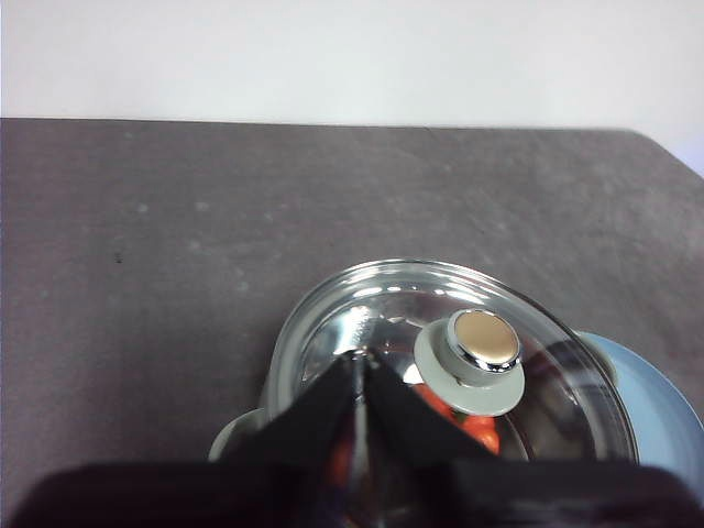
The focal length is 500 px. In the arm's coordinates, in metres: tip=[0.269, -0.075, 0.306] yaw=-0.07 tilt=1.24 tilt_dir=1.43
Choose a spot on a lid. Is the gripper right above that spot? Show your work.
Lid: at (441, 330)
Going straight down, the gripper lands: below the picture
Offset right in the picture ≈ 0.073 m
Offset up in the picture ≈ 0.123 m
Picture right, in the arm's axes = (cos(yaw), sin(yaw)) = (cos(-0.07), sin(-0.07)) = (0.998, -0.070)
Picture up, in the arm's axes = (-sin(yaw), cos(yaw)) = (0.070, 0.998)
Move = offset right * picture right + offset up * picture up = 0.073 * (0.998, -0.070) + 0.123 * (0.070, 0.998) = (0.081, 0.118) m
Goal = tip + move = (0.269, -0.075) + (0.081, 0.118) = (0.350, 0.043) m
Distance to move = sqrt(0.081^2 + 0.118^2) = 0.143 m
Lined up (within 0.02 m)? 0.143 >= 0.02, so no
